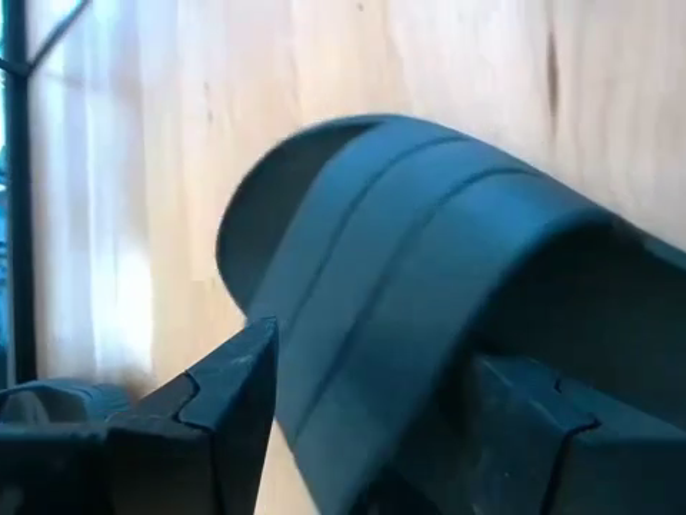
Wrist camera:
Of pixel (480, 459) and pixel (369, 447), which one is farther from the camera? Answer: pixel (369, 447)
From the camera, how far is pixel (140, 245)? Report lengths in mm. Answer: roughly 290 millimetres
Can you measure pixel (558, 45) to pixel (369, 447)? Report lengths in mm. Answer: roughly 122 millimetres
Pixel (382, 272): less than 70 millimetres from camera? Answer: no
depth of pixel (558, 45)
Report lengths in mm. Answer: roughly 138 millimetres
How far away from the viewer does pixel (455, 241) sit? Report lengths in mm. Answer: roughly 99 millimetres
How far back from the lens is pixel (382, 421)? Report lengths in mm. Answer: roughly 102 millimetres
